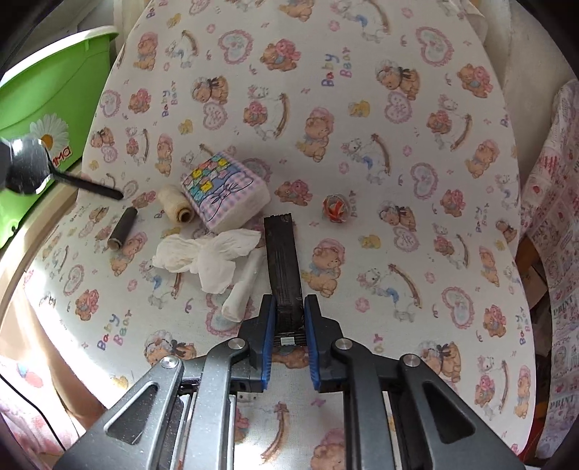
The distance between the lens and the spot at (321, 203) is 194 mm.
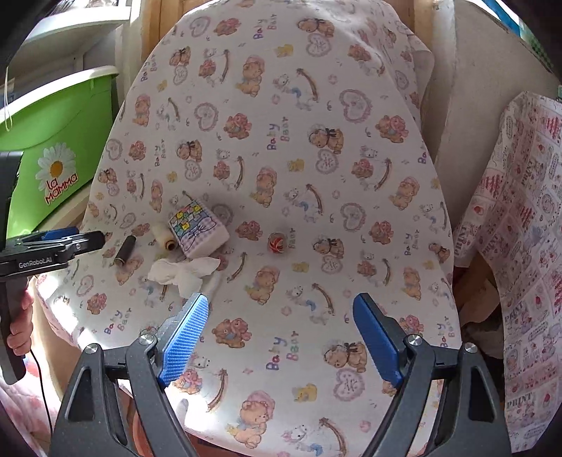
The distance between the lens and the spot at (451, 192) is 328 mm.
